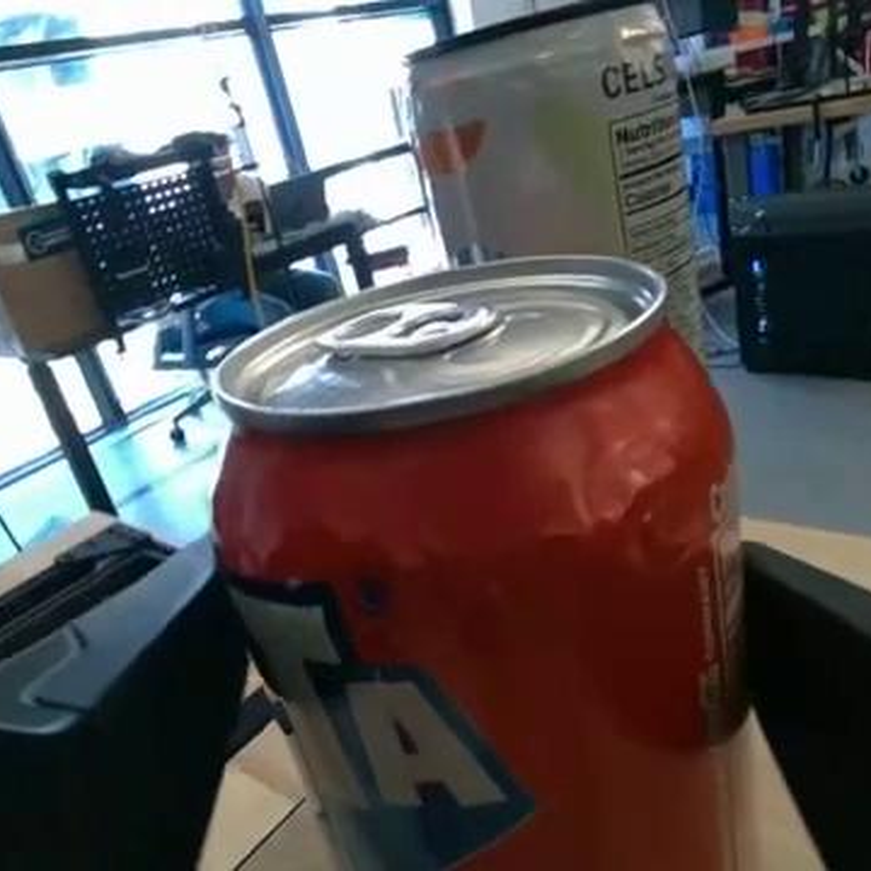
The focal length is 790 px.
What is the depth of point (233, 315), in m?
3.400
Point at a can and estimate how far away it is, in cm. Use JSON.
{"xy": [480, 543], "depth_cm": 7.3}
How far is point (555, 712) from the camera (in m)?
0.078
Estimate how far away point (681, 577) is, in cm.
7.9
